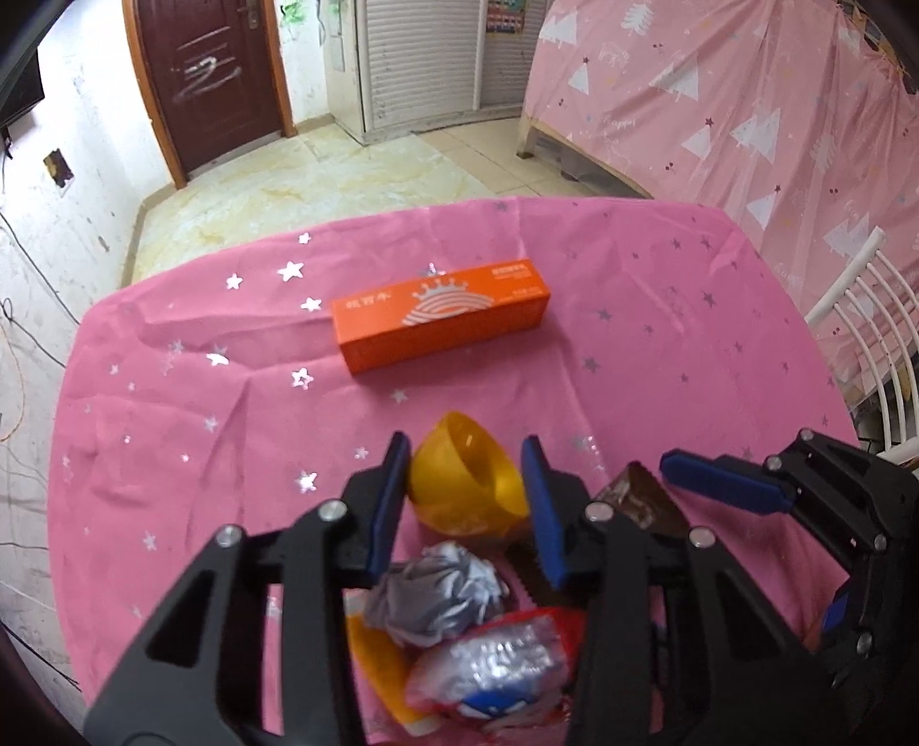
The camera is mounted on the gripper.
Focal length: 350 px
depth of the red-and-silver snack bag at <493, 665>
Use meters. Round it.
0.07 m, roughly.
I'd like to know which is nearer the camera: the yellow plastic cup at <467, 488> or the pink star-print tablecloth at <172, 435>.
The yellow plastic cup, by the look of it.
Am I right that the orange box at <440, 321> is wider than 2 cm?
Yes.
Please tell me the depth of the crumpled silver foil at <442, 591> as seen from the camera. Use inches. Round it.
Looks like 3 in.
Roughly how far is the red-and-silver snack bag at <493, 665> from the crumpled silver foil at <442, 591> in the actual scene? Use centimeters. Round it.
Straight line: 3 cm.
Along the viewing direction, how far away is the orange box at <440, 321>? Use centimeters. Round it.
It's about 14 cm away.
